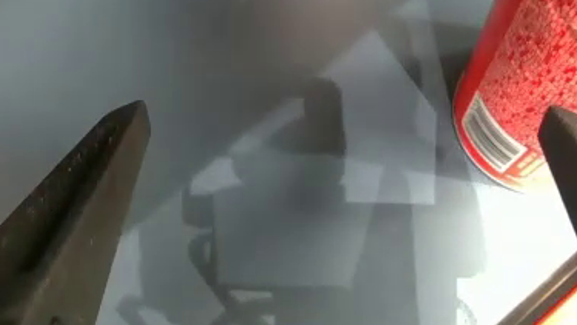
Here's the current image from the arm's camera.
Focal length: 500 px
- the grey shelf at (105, 13) or pixel (553, 282) farther away: grey shelf at (105, 13)
- proximity winner pixel (494, 88) vs pixel (402, 103): pixel (494, 88)
- pixel (122, 63) or pixel (60, 268) in front: pixel (60, 268)
- closest between pixel (365, 236) and pixel (122, 174): pixel (122, 174)
- direct distance the grey shelf at (105, 13)–pixel (402, 103) (inches): 6.0
- pixel (365, 236) distance from pixel (60, 268) (inches): 5.5
- pixel (122, 63) ↔ pixel (122, 174) distance (inches): 5.7
